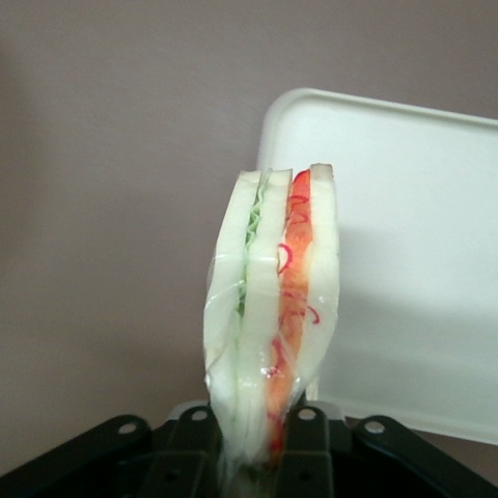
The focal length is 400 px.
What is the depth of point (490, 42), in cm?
31.7
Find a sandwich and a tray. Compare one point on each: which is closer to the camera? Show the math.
Sandwich: pixel (270, 311), depth ≈ 13.4 cm
Tray: pixel (479, 270), depth ≈ 33.4 cm
Depths: 13.4 < 33.4
Closer: sandwich
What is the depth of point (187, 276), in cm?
35.5
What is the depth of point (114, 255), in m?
0.358
